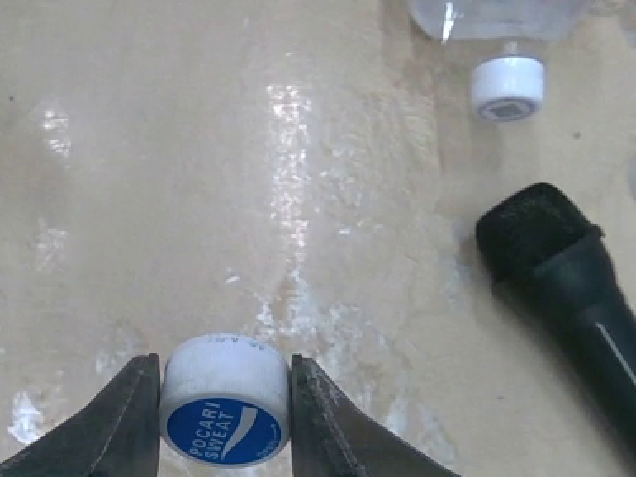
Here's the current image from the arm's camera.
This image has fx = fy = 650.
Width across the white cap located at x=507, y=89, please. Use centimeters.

Probably around 2.9cm.

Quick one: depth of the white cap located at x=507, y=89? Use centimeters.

27.2cm.

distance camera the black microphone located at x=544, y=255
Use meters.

Roughly 0.268m.

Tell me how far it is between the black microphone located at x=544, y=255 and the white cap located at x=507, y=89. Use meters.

Somewhere around 0.071m.

